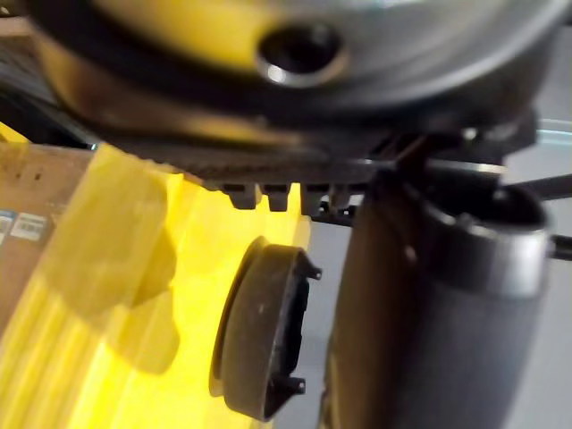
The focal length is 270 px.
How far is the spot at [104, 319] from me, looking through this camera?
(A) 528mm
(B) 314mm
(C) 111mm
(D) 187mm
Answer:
C
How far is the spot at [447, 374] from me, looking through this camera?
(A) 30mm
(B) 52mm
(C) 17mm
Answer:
B
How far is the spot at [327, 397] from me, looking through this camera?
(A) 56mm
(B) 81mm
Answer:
B
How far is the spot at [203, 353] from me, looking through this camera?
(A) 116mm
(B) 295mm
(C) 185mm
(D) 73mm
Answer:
C
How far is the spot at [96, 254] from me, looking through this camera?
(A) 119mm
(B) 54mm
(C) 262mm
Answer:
A
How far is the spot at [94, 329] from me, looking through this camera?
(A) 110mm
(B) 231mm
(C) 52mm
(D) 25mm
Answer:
A
